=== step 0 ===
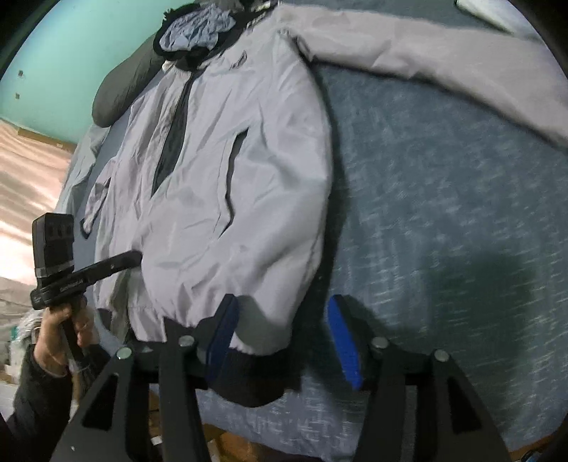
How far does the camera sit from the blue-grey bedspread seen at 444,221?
The blue-grey bedspread seen at 444,221 sits about 10 centimetres away.
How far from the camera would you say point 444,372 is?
Depth: 5 centimetres.
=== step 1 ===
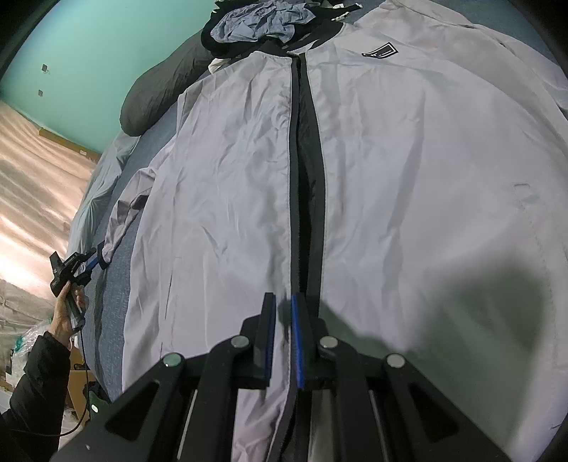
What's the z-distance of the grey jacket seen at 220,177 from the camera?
Around 22 centimetres.
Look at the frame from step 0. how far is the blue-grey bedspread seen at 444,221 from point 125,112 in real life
About 134 centimetres apart.
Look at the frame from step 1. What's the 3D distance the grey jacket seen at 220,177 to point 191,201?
About 5 centimetres.
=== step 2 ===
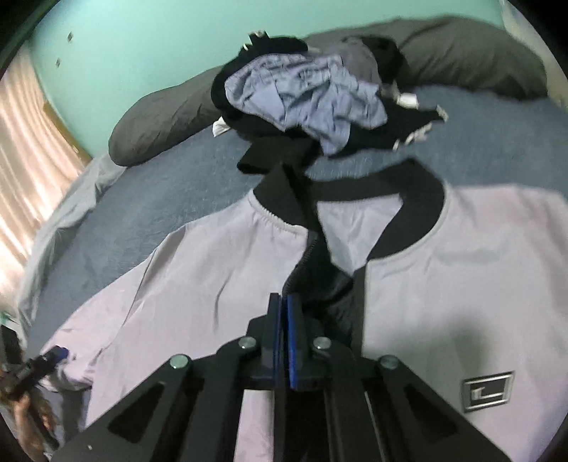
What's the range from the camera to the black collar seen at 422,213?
Depth: 16 centimetres.
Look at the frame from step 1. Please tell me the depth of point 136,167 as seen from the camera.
Roughly 66 centimetres.
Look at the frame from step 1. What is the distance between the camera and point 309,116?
The depth is 18 centimetres.
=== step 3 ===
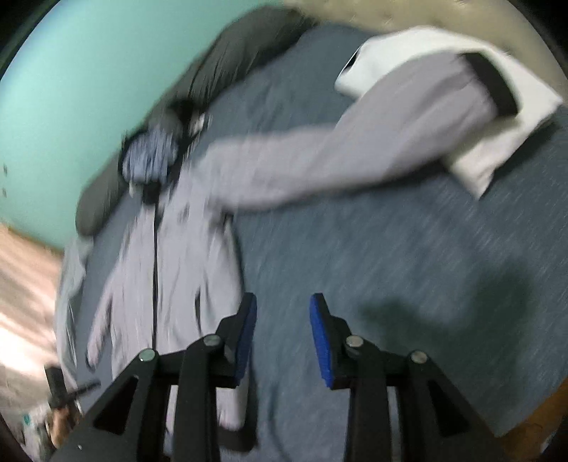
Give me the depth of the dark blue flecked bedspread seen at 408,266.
Maybe 17 centimetres.
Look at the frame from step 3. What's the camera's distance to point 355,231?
I'd say 22 centimetres.
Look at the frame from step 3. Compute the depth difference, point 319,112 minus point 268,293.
Around 8 centimetres deeper.
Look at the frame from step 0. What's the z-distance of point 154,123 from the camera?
Looks like 33 centimetres.
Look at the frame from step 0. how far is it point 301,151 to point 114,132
It comes to 121 centimetres.
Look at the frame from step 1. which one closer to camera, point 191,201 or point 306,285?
Point 306,285, it seems.
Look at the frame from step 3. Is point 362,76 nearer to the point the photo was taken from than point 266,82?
Yes
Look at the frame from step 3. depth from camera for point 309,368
Around 19 centimetres.
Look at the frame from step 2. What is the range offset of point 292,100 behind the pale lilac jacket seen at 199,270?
9 centimetres, approximately.
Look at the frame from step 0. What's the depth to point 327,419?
It's 10 centimetres away.
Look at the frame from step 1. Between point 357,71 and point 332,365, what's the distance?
I get 24 centimetres.
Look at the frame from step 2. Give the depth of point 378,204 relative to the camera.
I'd estimate 20 centimetres.
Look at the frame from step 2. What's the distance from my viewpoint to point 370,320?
Point 370,320 sits about 13 centimetres away.
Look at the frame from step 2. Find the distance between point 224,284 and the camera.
I'd say 18 centimetres.
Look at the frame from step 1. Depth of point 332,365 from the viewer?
It's roughly 7 centimetres from the lens.
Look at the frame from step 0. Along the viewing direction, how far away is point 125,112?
Depth: 77 centimetres.
